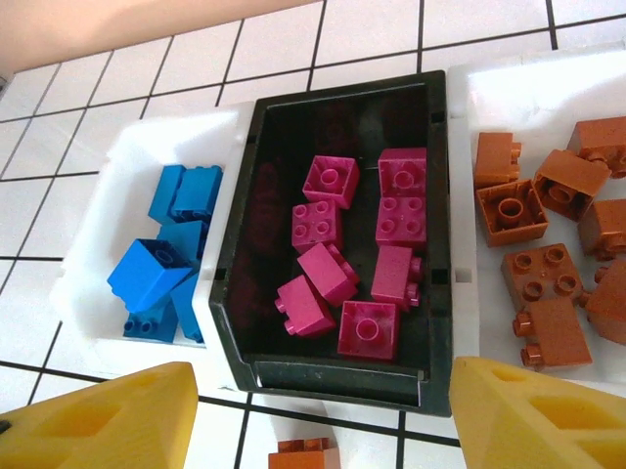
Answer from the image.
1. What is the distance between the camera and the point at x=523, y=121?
around 9.0 inches
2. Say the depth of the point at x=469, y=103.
around 8.1 inches
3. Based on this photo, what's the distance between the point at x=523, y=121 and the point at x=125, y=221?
around 11.0 inches
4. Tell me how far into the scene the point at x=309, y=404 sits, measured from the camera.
around 9.5 inches
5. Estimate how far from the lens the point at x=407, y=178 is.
around 10.1 inches
